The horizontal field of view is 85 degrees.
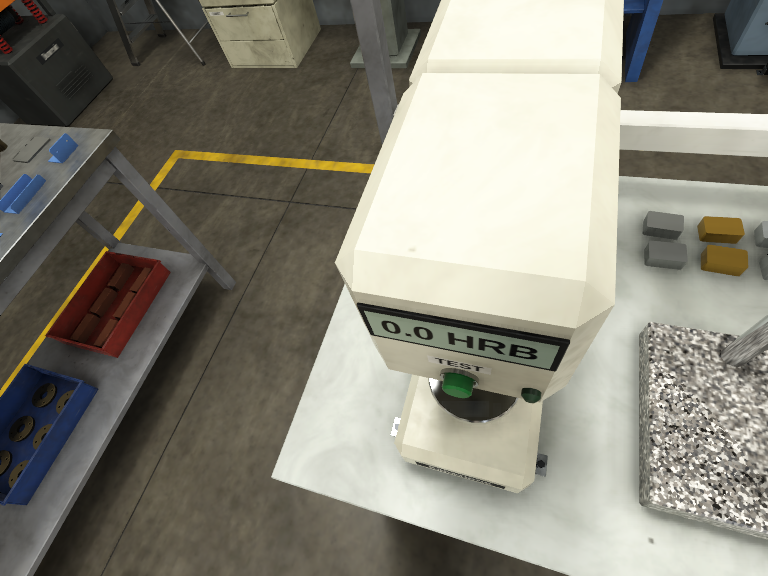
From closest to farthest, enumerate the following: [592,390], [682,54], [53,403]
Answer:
1. [592,390]
2. [53,403]
3. [682,54]

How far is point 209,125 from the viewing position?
9.309ft

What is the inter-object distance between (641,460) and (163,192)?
8.932 feet

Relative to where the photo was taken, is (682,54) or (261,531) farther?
(682,54)

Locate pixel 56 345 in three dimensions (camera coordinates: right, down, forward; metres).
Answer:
(-1.392, 0.244, 1.787)

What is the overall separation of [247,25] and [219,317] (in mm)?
2091

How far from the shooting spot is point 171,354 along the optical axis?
6.357 ft

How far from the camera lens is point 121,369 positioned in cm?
166.6

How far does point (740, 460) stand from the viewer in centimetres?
55.5

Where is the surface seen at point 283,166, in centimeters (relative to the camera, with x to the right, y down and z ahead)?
(-59.4, -71.8, 248.5)

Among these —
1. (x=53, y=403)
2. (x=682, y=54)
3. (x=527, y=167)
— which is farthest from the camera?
(x=682, y=54)

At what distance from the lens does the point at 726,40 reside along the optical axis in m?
2.336

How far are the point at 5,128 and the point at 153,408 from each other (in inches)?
46.24

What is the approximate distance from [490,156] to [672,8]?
3.247m

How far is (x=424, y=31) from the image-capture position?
9.759 ft

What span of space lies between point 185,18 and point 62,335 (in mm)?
3086

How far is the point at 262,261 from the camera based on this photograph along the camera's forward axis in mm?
2132

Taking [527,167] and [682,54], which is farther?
[682,54]

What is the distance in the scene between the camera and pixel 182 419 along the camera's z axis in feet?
5.775

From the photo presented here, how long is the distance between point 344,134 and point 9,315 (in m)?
2.085

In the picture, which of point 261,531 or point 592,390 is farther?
point 261,531

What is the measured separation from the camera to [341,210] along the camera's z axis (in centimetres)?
222.0

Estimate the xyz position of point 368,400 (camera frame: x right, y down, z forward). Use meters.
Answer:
(-0.027, 0.197, 0.736)
